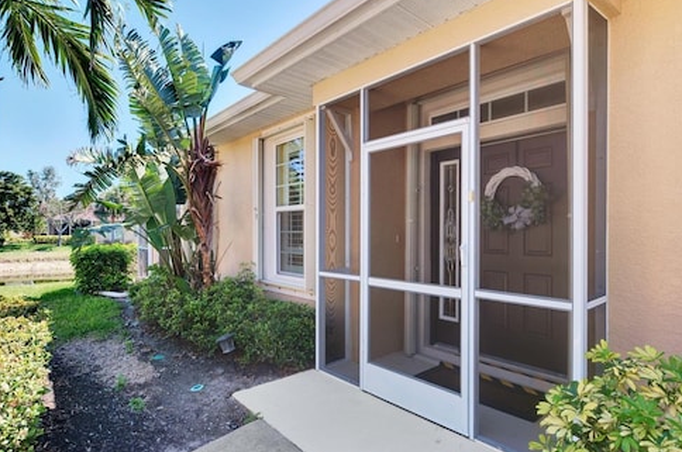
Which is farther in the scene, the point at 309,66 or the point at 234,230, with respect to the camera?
the point at 234,230

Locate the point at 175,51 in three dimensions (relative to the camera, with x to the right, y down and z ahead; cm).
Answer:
(-257, -269, 552)

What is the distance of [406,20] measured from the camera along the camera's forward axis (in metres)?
3.34

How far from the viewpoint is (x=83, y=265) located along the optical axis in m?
10.0

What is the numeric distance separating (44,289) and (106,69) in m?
9.81

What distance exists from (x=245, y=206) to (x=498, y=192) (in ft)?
14.2

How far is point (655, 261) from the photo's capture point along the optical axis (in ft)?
9.45

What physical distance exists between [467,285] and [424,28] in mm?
2295

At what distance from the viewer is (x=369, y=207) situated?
4.15m

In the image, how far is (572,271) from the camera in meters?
2.73

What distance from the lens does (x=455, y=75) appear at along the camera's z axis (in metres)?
4.19

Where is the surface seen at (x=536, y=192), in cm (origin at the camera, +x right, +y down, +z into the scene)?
(210, -37, 432)

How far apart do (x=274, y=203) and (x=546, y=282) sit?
13.5 feet

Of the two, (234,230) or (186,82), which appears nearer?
(186,82)

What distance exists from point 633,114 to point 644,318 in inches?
58.6

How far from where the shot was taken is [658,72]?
2.88 metres

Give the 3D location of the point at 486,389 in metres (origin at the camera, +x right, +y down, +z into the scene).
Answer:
(1.55, 1.78, 4.20)

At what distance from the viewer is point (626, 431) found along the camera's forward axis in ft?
4.27

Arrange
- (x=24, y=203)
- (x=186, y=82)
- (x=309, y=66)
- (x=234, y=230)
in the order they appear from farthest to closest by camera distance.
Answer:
(x=24, y=203)
(x=234, y=230)
(x=186, y=82)
(x=309, y=66)

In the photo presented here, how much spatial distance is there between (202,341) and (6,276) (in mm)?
15390

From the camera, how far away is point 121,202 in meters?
7.09

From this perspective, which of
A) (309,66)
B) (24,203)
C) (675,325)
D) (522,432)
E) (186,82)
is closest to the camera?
(675,325)

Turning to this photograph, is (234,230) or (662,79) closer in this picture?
(662,79)
